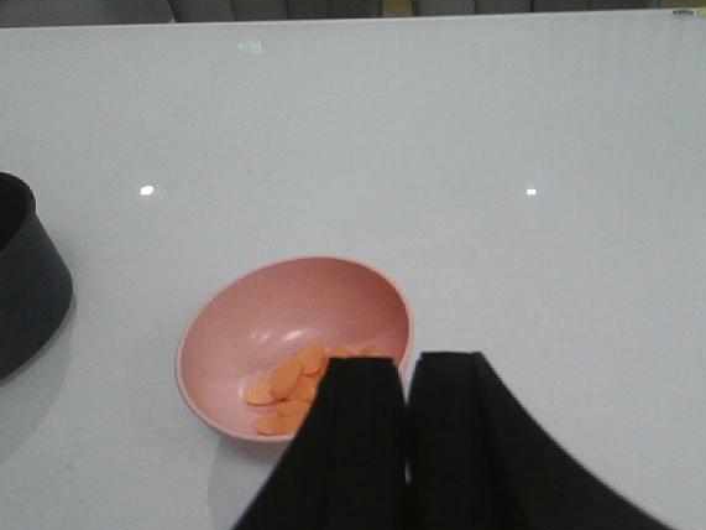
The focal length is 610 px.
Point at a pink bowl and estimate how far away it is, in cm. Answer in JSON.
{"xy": [289, 305], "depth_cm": 40.3}
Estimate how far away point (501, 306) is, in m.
0.426
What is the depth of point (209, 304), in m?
0.373
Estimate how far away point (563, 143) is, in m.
0.578
